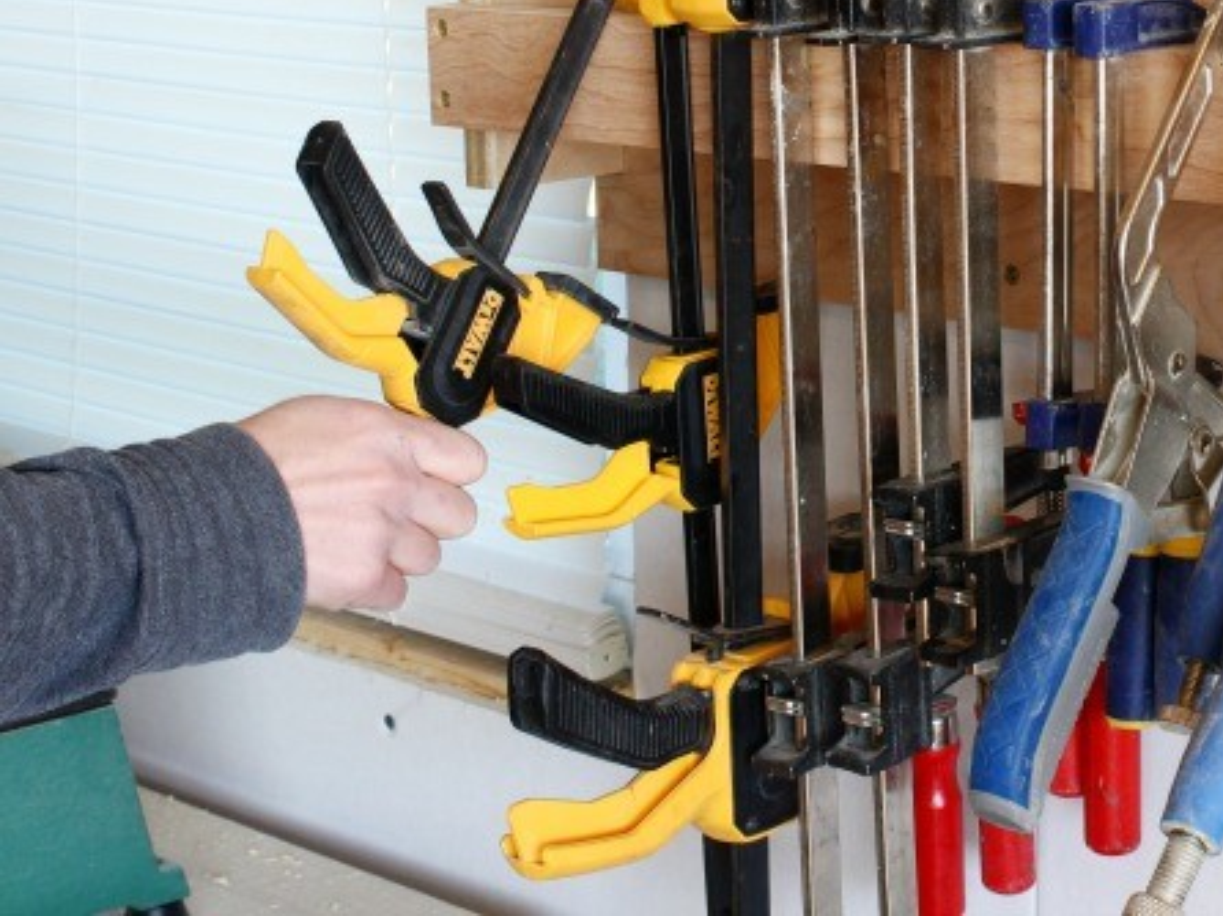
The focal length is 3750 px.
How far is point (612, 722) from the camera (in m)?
1.343
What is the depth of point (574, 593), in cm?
175.5
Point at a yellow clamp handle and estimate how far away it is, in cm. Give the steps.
Pixel: (390, 314)
Edges: (250, 283), (590, 341)
Span in pixels = sqrt((590 - 250)^2 + (341 - 283)^2) = 345 px
Actual span: about 12.1 cm
Distance from the camera = focal length * actual span / span in pixels = 3750 * 12.1 / 345 = 131.5 cm
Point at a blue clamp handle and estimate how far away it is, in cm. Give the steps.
Pixel: (1054, 654)
Edges: (994, 821), (1114, 486)
Span in pixels = sqrt((1114 - 994)^2 + (821 - 486)^2) = 356 px
Actual span: about 11.8 cm
Distance from the camera = focal length * actual span / span in pixels = 3750 * 11.8 / 356 = 124.3 cm
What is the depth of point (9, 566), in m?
1.206
